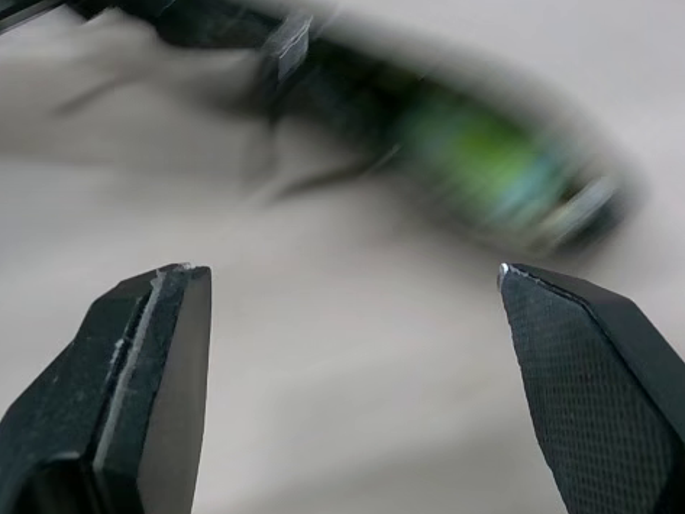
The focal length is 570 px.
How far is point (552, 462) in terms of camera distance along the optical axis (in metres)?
0.087

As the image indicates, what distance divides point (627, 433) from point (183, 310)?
5.5cm

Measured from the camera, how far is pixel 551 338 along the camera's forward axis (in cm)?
8.8

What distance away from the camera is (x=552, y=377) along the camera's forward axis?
0.287ft

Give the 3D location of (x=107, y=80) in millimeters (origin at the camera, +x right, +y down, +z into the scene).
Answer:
(-123, -92, 284)

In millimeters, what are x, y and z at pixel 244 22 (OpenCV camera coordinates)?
(-43, -102, 240)

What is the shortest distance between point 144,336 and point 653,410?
58mm

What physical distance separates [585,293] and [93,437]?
0.218 feet

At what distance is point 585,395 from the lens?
7.8 centimetres

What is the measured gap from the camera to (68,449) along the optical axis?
0.055m

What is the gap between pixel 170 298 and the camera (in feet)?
0.245

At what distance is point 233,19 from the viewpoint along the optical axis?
241mm

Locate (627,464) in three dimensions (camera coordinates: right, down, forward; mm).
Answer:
(32, 24, 69)

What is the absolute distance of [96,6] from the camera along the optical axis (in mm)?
245

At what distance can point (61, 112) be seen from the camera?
0.272 metres
